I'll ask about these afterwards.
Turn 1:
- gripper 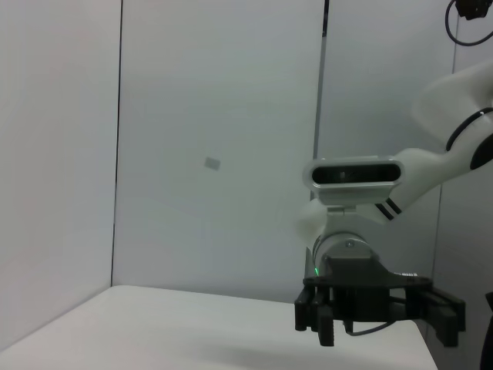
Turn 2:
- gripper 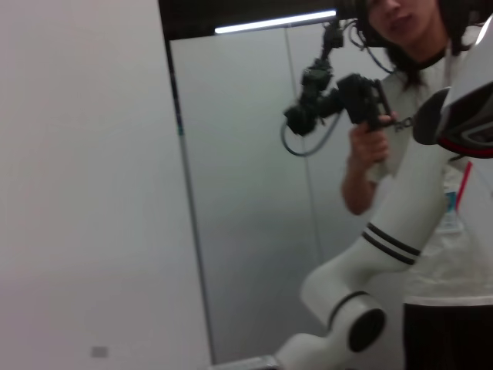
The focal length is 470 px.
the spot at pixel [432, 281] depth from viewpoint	106.4 centimetres
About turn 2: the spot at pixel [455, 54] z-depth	103.0 centimetres
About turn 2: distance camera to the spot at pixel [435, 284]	106.0 centimetres
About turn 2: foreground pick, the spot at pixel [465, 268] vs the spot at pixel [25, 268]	the spot at pixel [25, 268]
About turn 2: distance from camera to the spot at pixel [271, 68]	158.3 centimetres
